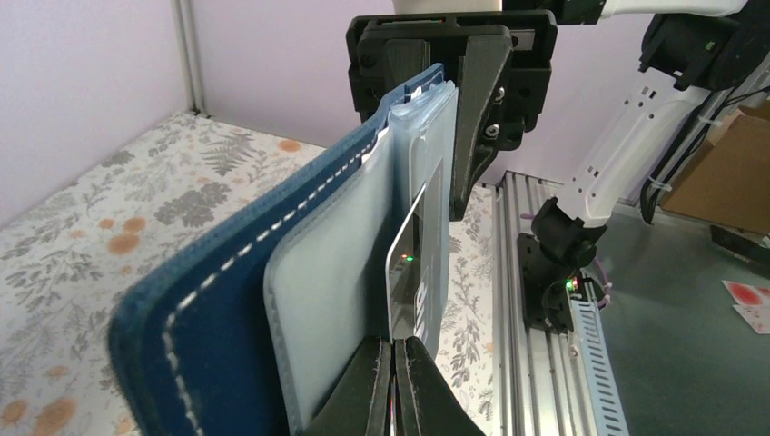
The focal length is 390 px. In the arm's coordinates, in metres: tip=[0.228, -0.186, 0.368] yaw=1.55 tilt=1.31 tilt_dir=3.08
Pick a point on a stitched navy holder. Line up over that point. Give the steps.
Stitched navy holder: pixel (191, 344)
Where the gripper would land: below the picture
Offset right in the picture ≈ -0.030 m
Offset up in the picture ≈ -0.025 m, ignoring height (the point only appears above the landing spot because of the viewpoint)
Picture right, in the arm's axes = (cos(yaw), sin(yaw)) = (cos(1.55), sin(1.55)) = (0.021, 1.000)
Picture up, in the arm's axes = (-sin(yaw), cos(yaw)) = (-1.000, 0.021)
Move = offset right · picture right + offset up · picture up = -0.030 · (0.021, 1.000) + (-0.025) · (-1.000, 0.021) = (0.024, -0.031) m
Target = tip + move = (0.228, -0.186) + (0.024, -0.031) = (0.252, -0.217) m
Length of the move = √(0.024² + (-0.031)²) = 0.039 m
Lined up already (within 0.02 m)? 0.039 ≥ 0.02, so no
